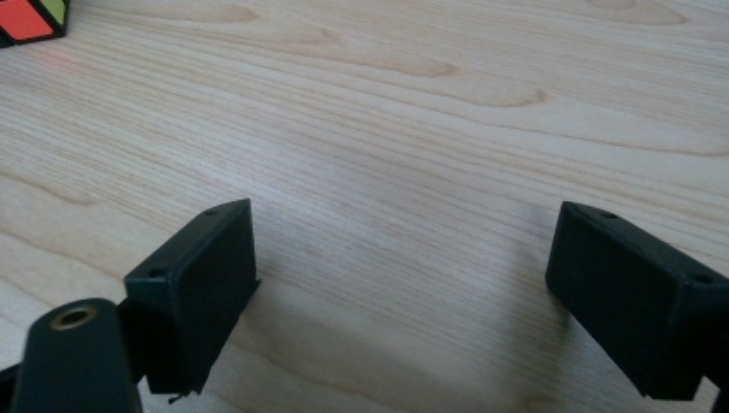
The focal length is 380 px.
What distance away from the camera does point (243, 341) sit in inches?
3.68

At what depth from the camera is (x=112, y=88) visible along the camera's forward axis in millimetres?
133

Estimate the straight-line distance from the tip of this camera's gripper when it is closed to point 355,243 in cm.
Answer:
1.4

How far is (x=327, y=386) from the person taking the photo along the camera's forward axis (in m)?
0.089

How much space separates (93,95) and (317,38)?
0.273 feet

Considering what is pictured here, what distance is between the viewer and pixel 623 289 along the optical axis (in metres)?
0.068

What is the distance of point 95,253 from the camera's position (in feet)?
0.342

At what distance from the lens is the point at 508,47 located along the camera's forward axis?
0.142m

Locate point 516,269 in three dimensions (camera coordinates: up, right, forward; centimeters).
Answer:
(-1.7, 4.2, 10.2)

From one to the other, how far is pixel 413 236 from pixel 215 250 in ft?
0.183

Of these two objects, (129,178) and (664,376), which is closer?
(664,376)

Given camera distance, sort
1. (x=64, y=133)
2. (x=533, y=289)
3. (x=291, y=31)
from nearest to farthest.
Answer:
(x=533, y=289), (x=64, y=133), (x=291, y=31)

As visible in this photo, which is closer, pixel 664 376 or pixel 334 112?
pixel 664 376

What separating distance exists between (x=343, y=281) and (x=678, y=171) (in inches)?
4.30

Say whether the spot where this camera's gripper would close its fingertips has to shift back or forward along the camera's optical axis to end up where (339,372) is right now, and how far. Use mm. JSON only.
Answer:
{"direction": "back", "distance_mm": 22}

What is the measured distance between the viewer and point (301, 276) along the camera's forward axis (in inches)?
3.98

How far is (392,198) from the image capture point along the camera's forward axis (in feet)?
0.367

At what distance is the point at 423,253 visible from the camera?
0.104 m

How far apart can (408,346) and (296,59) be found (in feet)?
0.353

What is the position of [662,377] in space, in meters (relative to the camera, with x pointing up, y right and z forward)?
(-0.028, 0.049, 0.061)

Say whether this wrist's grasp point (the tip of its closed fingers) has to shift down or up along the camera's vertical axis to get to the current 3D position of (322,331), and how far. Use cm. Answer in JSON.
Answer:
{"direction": "down", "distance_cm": 2.5}

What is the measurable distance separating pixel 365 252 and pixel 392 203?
1.7 centimetres

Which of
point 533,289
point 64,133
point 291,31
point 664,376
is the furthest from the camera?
point 291,31

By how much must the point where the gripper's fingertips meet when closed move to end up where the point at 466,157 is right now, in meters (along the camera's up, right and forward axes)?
(0.022, 0.024, 0.006)

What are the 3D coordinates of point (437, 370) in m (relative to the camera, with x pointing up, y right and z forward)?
(-0.040, 0.018, 0.090)
